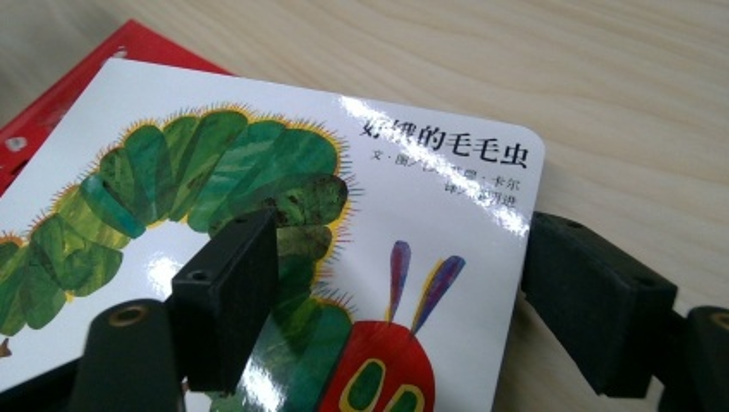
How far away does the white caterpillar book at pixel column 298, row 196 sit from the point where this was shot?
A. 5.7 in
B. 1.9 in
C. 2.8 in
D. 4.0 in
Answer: D
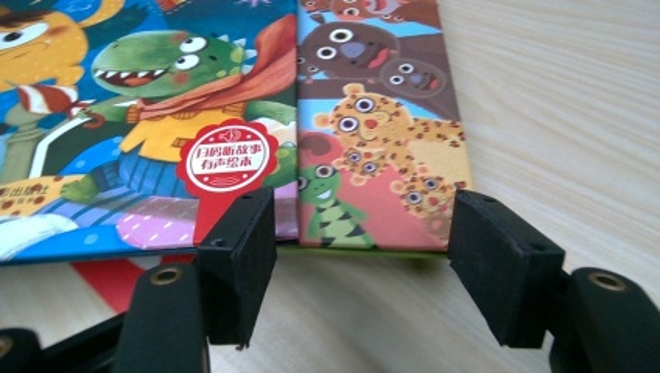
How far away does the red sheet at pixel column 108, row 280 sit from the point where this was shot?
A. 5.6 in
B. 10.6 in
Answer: A
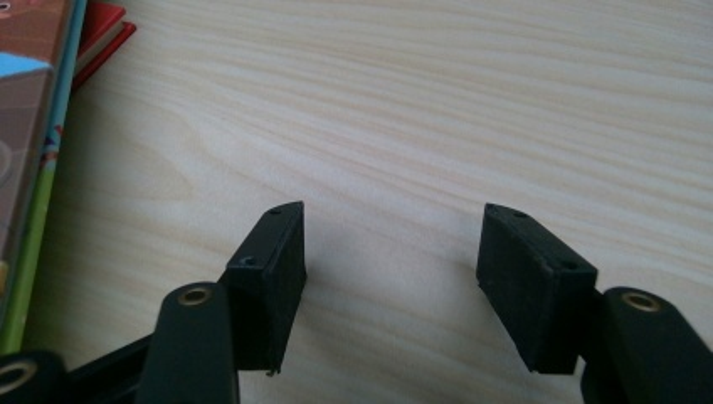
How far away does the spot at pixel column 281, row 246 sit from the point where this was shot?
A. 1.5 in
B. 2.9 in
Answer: B
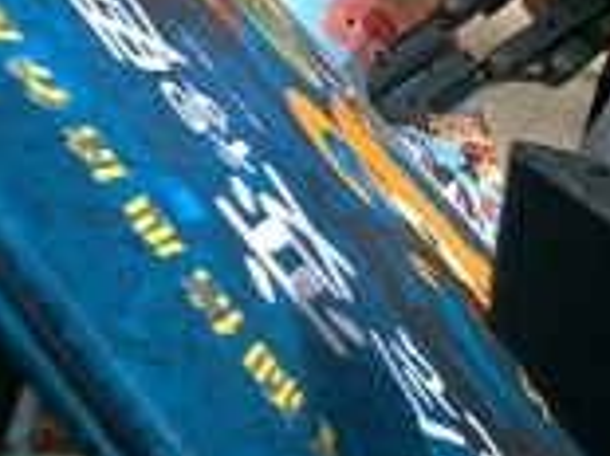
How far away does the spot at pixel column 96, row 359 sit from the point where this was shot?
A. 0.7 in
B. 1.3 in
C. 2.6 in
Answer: C
